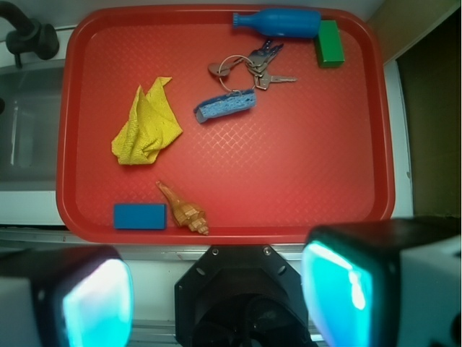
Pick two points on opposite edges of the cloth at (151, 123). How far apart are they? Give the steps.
Real size: about 6.0 cm
Endpoints: (129, 113), (177, 136)
Size in pixels = sqrt((177 - 129)^2 + (136 - 113)^2) = 53 px
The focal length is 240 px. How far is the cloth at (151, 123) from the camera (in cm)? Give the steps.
Depth = focal length * real size / size in pixels = 240 * 6.0 / 53 = 27.2 cm
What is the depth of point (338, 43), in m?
0.295
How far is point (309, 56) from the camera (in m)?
0.305
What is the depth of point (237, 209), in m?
0.289
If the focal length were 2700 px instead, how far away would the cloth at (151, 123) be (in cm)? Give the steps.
Depth = focal length * real size / size in pixels = 2700 * 6.0 / 53 = 305.7 cm
